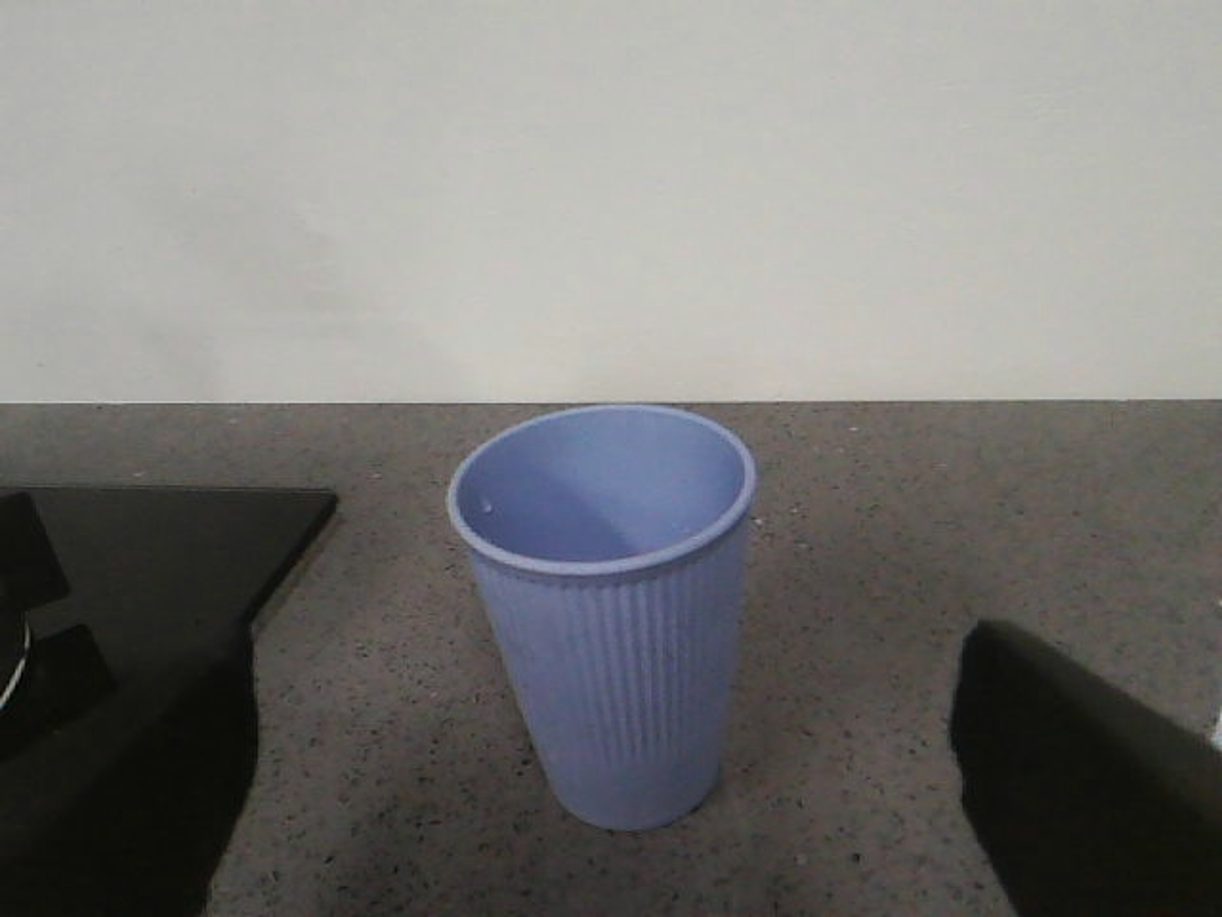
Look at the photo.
### Determine the physical width of the pale blue ribbed cup @ (600, 516).
[a] 6.9 cm
[b] 13.6 cm
[c] 26.7 cm
[a] 6.9 cm

### How long do you think the pale blue ribbed cup @ (600, 516) is?
[a] 35.3 cm
[b] 20.7 cm
[c] 12.1 cm
[d] 7.1 cm
[c] 12.1 cm

### please estimate depth for the pale blue ribbed cup @ (600, 516)
[a] 108.1 cm
[b] 15.6 cm
[c] 29.8 cm
[d] 56.7 cm
[c] 29.8 cm

